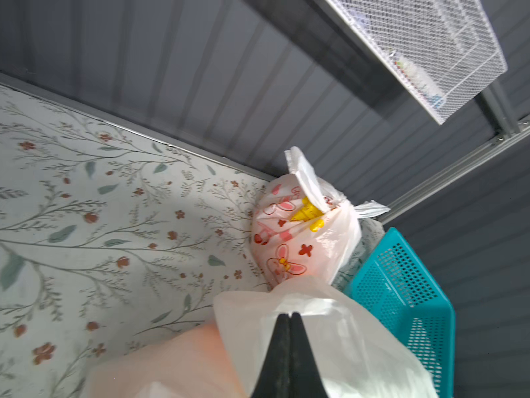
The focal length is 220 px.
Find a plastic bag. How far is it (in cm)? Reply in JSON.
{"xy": [306, 230], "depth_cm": 38.3}
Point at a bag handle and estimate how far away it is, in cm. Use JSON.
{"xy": [299, 167], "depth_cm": 28.9}
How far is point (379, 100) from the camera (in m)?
0.500
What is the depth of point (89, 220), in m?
0.305
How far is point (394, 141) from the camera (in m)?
0.603
